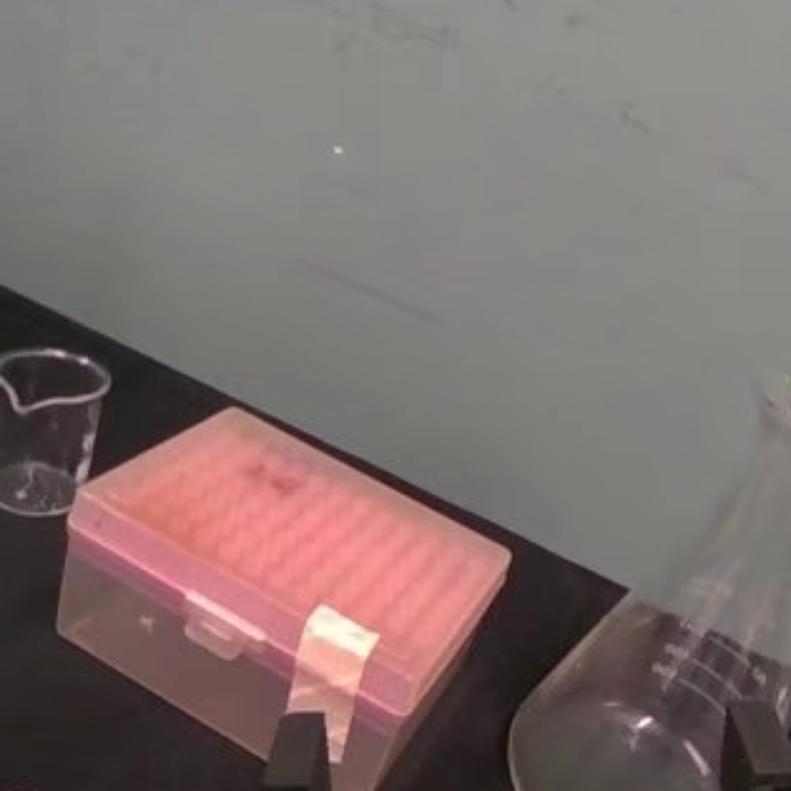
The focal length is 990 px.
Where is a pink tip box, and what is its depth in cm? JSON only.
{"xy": [227, 538], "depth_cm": 29.8}
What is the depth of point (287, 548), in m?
0.301
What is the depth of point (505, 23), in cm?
63.5
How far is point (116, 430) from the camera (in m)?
0.419
